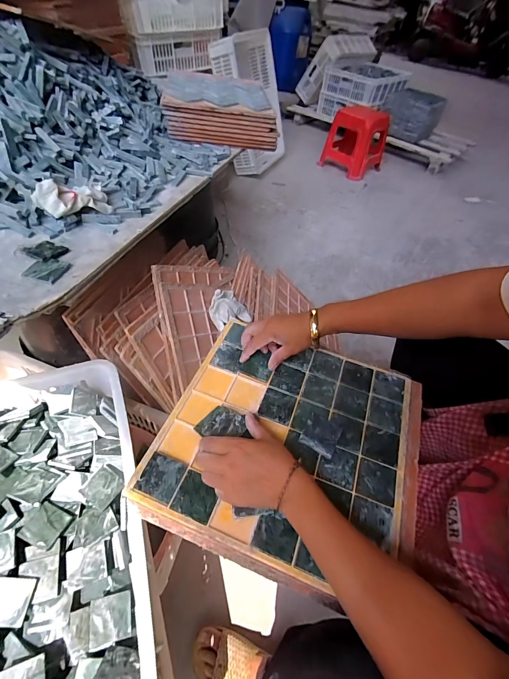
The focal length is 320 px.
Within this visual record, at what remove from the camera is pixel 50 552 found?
429 millimetres

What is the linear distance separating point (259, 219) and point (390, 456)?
1.245 meters

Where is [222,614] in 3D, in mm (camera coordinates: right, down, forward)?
(-59, 517, 592)

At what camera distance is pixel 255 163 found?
5.365ft

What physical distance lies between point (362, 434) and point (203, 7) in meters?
1.786

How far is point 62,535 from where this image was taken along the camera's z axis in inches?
17.53

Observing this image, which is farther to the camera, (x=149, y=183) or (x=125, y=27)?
(x=125, y=27)

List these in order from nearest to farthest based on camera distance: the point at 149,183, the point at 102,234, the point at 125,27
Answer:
1. the point at 102,234
2. the point at 149,183
3. the point at 125,27

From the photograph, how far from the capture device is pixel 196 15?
4.302ft

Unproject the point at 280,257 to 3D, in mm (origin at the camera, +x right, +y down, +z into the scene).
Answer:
(102, -327, 1256)

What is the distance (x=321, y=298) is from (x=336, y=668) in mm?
1010

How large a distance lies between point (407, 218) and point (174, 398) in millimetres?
1466

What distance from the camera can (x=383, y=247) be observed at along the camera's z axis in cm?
136.8

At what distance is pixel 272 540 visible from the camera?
1.178 feet

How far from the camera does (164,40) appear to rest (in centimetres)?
127.9

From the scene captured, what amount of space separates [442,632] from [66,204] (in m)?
0.664

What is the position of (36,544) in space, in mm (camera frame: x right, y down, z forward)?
(-291, 274, 422)

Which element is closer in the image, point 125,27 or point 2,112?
point 2,112

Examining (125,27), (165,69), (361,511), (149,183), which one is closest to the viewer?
(361,511)

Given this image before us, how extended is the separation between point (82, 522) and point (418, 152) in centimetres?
250.3

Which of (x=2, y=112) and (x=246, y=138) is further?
(x=246, y=138)

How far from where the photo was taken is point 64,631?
38.9 centimetres

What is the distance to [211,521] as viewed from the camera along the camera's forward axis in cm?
37.2
